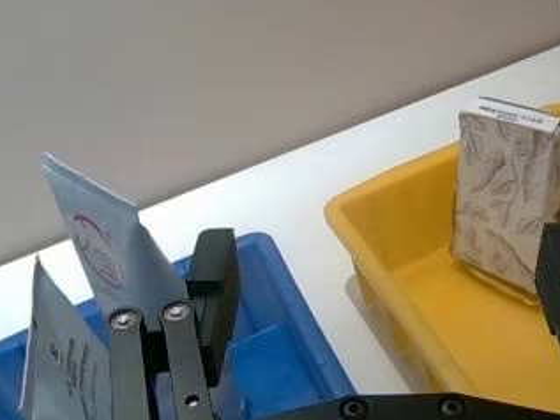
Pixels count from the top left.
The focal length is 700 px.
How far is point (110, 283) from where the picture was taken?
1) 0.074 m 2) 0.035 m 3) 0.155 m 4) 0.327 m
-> 4)
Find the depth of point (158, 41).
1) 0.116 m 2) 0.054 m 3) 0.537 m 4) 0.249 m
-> 3)
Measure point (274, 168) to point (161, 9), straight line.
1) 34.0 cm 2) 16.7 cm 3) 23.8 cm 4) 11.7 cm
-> 2)
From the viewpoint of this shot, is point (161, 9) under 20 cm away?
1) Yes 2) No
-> 2)
